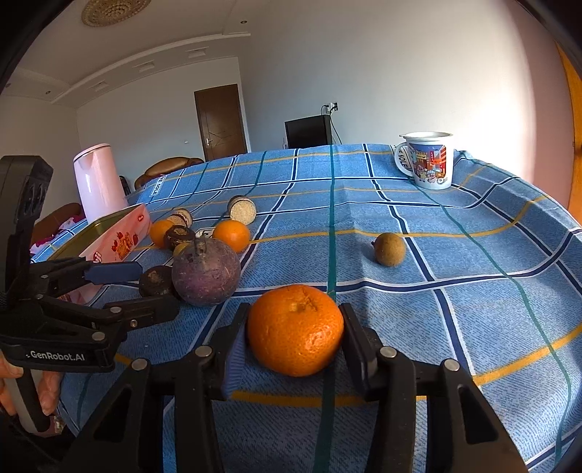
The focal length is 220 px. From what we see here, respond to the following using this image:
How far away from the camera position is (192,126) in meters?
3.507

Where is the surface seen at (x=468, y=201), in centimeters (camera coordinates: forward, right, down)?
(25.3, 26.1, -7.4)

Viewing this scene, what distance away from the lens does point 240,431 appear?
0.073 m

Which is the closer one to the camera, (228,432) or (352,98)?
(228,432)

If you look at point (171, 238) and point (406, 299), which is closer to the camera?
point (406, 299)

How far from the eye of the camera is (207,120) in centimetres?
361.0

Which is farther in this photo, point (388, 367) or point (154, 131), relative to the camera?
point (154, 131)

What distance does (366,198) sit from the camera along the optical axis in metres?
0.298

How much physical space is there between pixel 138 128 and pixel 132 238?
4461mm

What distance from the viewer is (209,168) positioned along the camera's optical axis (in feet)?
1.655

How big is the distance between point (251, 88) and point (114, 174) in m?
3.763

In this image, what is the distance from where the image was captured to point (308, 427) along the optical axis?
0.074 metres

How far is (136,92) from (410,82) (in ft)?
14.923

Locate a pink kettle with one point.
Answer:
(95, 181)

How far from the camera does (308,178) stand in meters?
0.425

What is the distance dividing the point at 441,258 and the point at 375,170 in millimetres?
299

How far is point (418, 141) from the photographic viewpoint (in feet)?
0.968

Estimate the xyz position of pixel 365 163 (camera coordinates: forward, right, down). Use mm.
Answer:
(416, 146, -177)

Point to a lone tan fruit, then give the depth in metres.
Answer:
[390, 249], 0.156 metres

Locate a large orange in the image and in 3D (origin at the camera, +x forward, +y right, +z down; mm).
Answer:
[295, 329], at (89, 1, 33)
